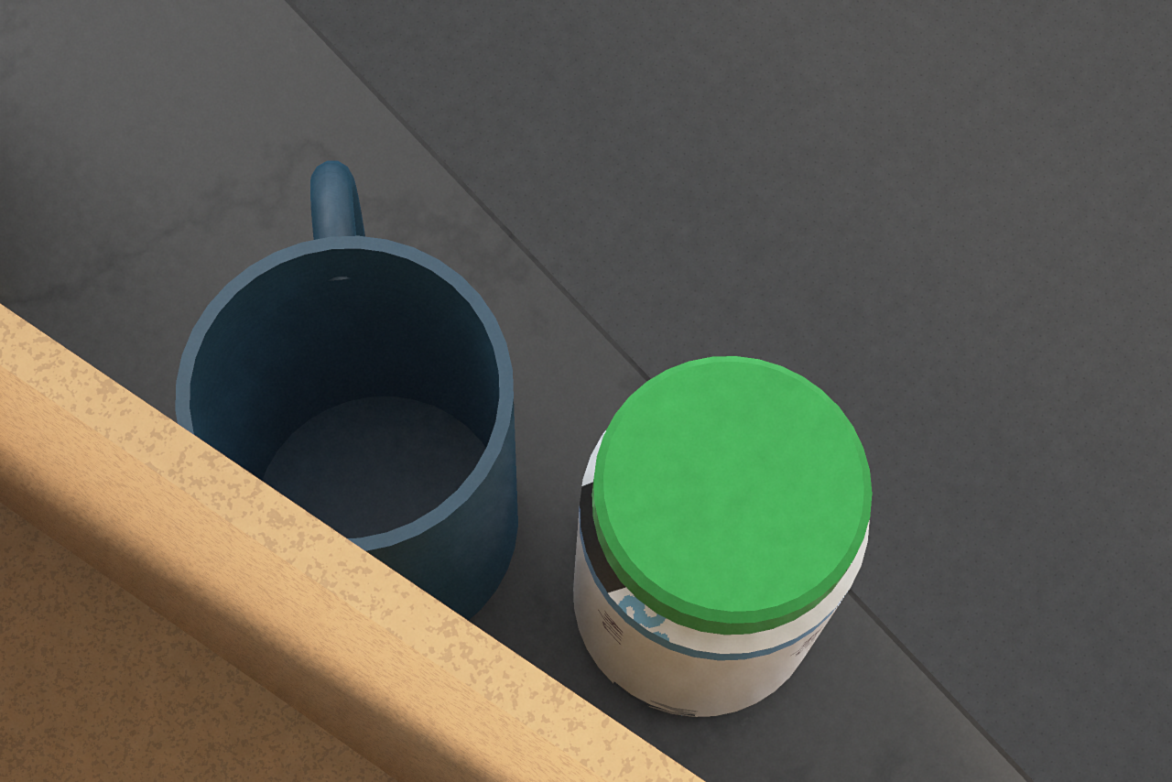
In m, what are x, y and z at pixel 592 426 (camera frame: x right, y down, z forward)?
(0.002, 0.009, 0.498)

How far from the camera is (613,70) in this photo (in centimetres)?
148.5

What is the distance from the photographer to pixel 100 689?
468 mm

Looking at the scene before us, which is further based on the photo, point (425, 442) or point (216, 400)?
point (425, 442)

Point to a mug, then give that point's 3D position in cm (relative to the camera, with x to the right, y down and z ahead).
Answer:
(366,397), at (-5.9, 0.2, 49.5)

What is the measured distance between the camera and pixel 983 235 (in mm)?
1444

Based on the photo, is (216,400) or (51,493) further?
(216,400)

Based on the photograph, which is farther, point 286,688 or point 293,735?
point 293,735

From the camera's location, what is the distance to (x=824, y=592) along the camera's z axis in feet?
1.248

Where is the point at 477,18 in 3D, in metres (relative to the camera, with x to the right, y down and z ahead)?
(-0.088, -0.301, 1.498)

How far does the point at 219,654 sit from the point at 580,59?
1.078 meters

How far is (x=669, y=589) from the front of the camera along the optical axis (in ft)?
1.240

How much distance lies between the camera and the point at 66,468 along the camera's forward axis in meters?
0.326

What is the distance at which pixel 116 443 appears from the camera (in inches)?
10.37

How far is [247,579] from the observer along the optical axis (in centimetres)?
30.2

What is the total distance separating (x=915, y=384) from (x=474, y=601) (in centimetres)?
97.5

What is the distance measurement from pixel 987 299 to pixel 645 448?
108.2 cm
